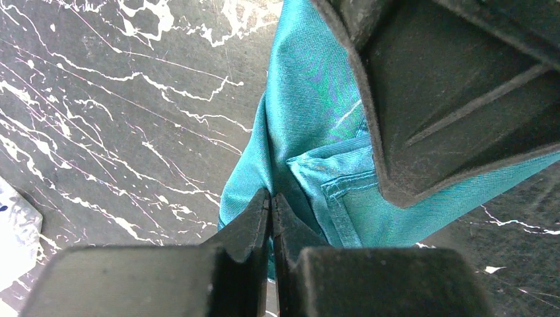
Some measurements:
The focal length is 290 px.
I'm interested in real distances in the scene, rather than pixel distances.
Now find how far the spot at (x=518, y=44) is from the spot at (x=487, y=201). No need to be exact. Answer: 103 millimetres
Work out how far the spot at (x=223, y=31) is from the camera's viewpoint. No need to be exact. Answer: 153 millimetres
Range to the spot at (x=53, y=230)? No need to be exact. Answer: 329 millimetres
